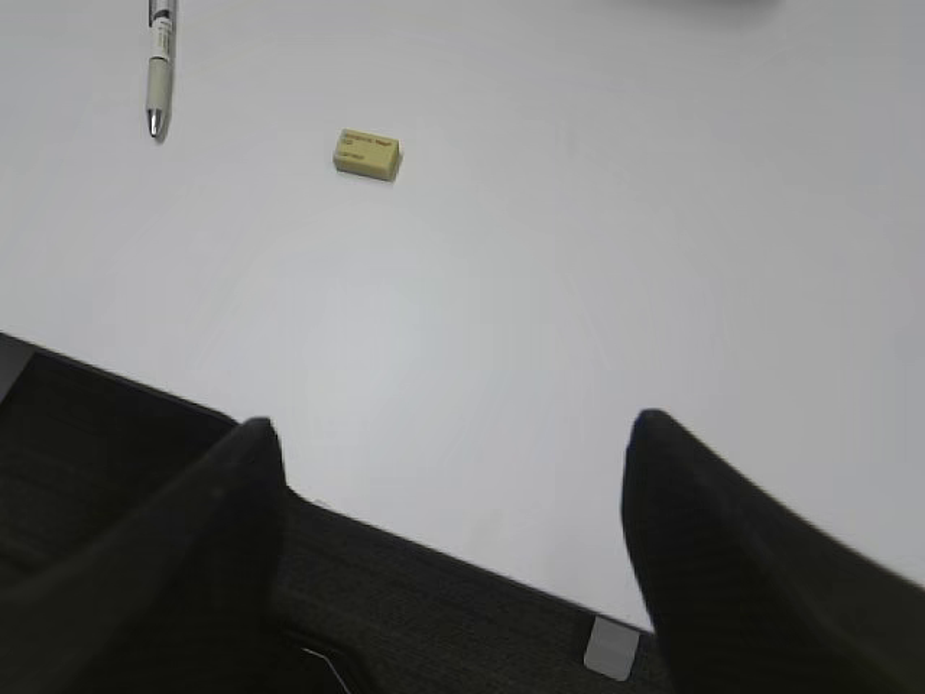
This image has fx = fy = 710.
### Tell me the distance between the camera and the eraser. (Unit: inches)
Around 15.0 inches.

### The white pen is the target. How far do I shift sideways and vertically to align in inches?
That's 6.5 inches to the left and 1.4 inches up.

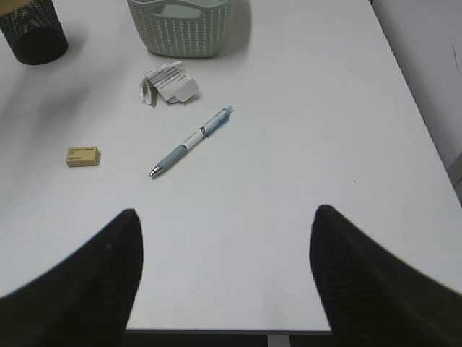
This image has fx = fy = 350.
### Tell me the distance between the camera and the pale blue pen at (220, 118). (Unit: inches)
Around 17.7 inches.

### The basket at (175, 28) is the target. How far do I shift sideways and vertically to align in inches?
That's 2.5 inches to the left and 1.4 inches up.

